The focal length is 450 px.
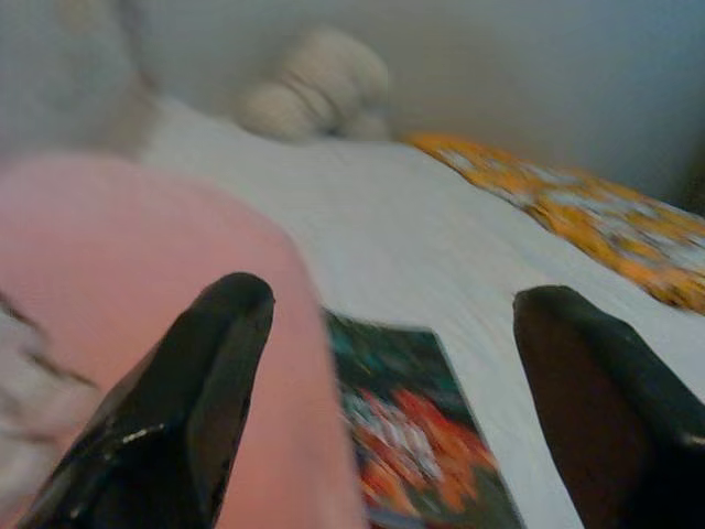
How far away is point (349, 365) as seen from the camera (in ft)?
1.21

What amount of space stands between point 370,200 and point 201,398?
2.535ft

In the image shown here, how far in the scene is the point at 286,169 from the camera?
873 mm

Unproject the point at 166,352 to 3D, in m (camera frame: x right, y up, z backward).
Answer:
(-0.029, -0.013, -0.067)

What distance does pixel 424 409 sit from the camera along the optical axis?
360mm

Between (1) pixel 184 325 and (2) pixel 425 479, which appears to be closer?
(1) pixel 184 325

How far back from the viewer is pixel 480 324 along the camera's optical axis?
0.51 meters

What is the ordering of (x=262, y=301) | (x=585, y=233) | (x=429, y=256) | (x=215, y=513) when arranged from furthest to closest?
(x=585, y=233)
(x=429, y=256)
(x=262, y=301)
(x=215, y=513)

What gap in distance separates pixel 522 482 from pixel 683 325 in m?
0.46

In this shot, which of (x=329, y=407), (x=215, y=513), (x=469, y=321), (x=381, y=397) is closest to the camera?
(x=215, y=513)

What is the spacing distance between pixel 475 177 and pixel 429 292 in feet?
2.23

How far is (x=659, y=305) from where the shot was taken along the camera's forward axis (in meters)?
0.68

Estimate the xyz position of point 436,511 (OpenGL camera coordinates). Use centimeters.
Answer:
(4.8, -15.0, -27.6)

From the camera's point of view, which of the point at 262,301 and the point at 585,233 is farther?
the point at 585,233

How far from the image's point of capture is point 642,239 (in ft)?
3.15

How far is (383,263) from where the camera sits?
0.60 meters

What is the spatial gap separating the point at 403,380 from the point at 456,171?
899 millimetres

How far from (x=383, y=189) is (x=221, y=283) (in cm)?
81.8

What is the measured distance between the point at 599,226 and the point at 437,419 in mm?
787

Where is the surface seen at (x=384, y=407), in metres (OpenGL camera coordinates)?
(0.020, -0.106, -0.343)

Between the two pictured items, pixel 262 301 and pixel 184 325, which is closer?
pixel 184 325

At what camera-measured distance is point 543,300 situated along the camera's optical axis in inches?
3.65

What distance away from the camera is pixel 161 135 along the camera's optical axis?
2.927ft
